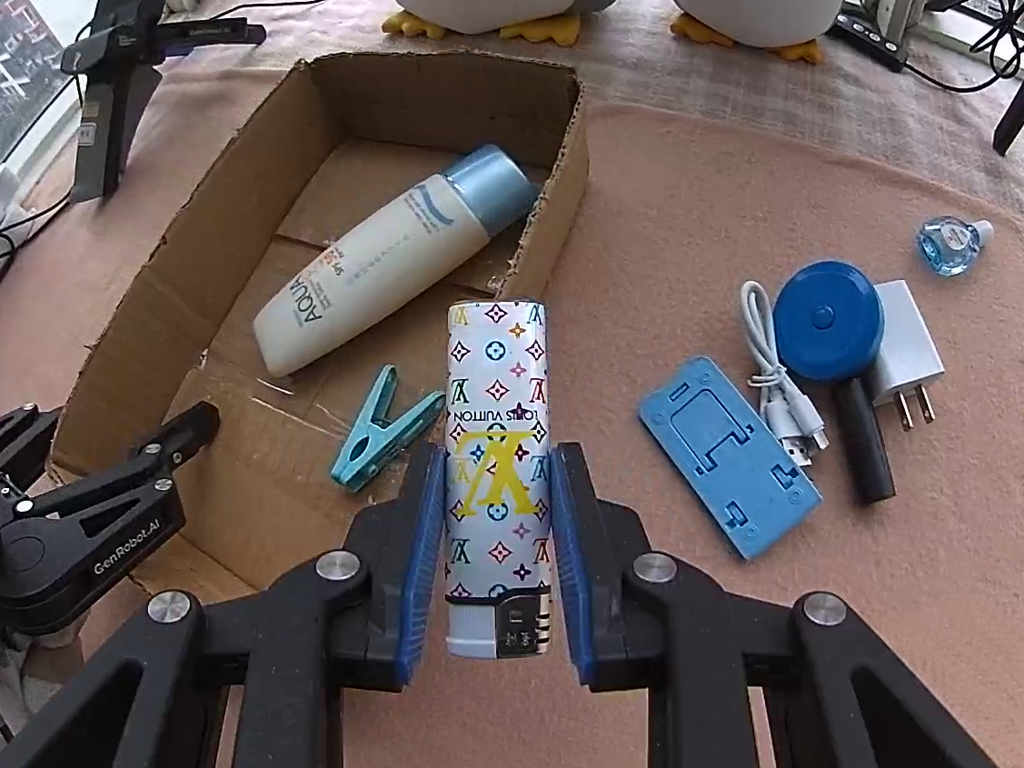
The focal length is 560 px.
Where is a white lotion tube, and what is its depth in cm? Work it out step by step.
Pixel: (439, 223)
Edges: (260, 349), (517, 168)
Size in pixels = √((517 - 260)² + (349 - 168)²) = 314 px
Real size ≈ 14.0 cm
Distance from the camera = focal length × real size / size in pixels = 560 × 14.0 / 314 = 25.0 cm
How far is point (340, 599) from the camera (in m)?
0.071
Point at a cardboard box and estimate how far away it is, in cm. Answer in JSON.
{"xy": [353, 128], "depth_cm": 31.5}
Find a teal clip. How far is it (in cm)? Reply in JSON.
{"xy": [373, 440], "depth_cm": 21.1}
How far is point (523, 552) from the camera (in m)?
0.105
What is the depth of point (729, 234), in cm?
25.0
